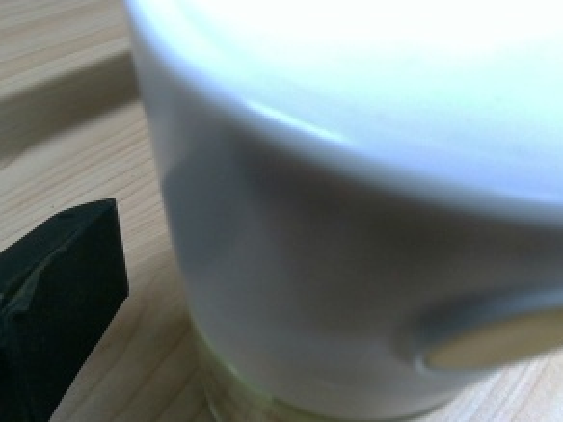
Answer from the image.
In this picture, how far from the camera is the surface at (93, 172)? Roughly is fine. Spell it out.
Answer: Seventeen centimetres
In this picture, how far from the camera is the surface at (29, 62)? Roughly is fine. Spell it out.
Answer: Twenty-one centimetres
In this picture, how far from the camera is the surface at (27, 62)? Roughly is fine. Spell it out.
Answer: Twenty-one centimetres
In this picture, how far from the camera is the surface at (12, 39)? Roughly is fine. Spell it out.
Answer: Twenty-two centimetres
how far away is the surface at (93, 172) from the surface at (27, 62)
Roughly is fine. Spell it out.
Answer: Eight centimetres
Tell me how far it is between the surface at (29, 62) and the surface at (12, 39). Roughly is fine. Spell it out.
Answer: Two centimetres
